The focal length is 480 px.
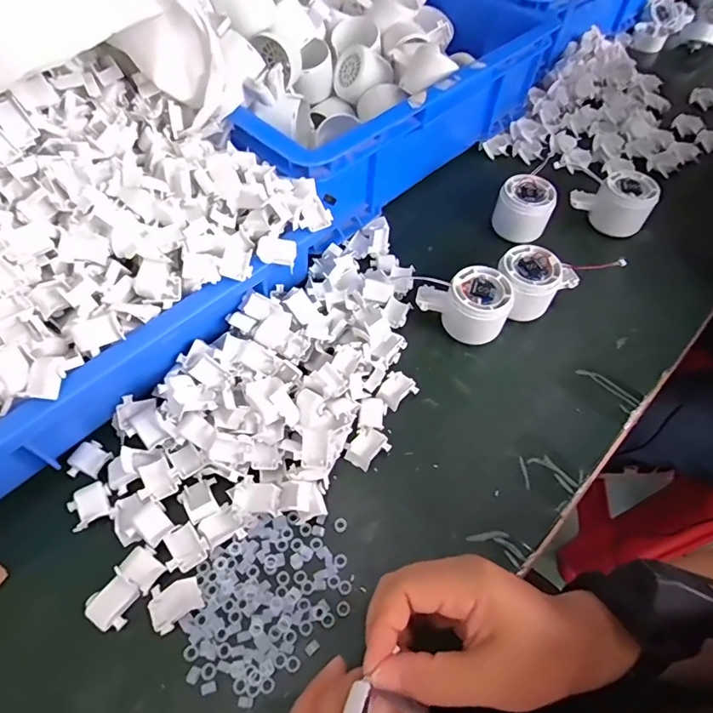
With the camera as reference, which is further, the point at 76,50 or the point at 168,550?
the point at 168,550

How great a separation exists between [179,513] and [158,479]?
3.0cm

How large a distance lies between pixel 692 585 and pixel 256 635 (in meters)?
0.260

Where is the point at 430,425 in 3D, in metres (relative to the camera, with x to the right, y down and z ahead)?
(0.063, 0.059, 0.409)

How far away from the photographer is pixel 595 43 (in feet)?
2.435

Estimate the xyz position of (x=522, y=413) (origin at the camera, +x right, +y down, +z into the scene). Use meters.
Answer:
(0.147, 0.050, 0.425)

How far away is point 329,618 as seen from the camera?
0.322 metres

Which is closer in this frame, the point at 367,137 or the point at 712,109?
the point at 367,137

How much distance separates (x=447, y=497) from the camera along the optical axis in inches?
14.80

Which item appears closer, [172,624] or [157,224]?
[172,624]

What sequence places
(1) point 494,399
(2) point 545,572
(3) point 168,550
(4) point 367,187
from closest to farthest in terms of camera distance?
(3) point 168,550
(1) point 494,399
(4) point 367,187
(2) point 545,572

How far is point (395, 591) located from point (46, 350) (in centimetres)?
28.1

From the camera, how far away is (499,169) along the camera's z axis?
627 millimetres

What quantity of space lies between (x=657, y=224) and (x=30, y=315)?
62.8 centimetres

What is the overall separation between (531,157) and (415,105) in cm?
23.6

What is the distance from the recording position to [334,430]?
1.229 feet

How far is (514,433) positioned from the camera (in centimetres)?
41.4

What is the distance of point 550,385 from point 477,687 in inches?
10.76

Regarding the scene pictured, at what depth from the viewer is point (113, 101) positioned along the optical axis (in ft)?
1.328

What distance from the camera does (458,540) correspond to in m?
0.358

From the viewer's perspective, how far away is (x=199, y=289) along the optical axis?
1.228 ft

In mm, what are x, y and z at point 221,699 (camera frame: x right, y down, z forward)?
(-83, 212, 298)

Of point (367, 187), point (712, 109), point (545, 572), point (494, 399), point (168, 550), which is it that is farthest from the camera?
point (545, 572)
